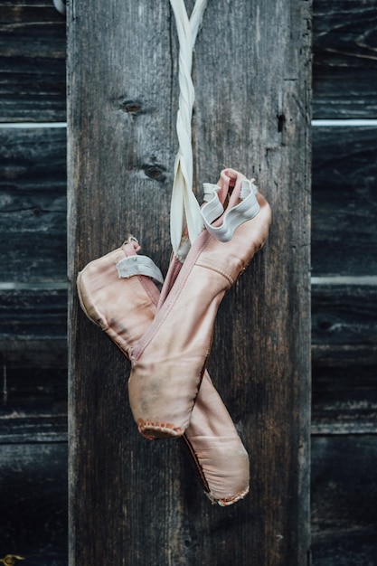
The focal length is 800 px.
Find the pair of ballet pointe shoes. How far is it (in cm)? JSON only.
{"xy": [183, 329], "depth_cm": 62.1}
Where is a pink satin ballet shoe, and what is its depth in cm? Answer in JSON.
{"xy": [126, 327], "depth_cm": 65.3}
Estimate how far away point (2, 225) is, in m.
0.77
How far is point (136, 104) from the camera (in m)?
0.69
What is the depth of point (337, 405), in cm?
78.7
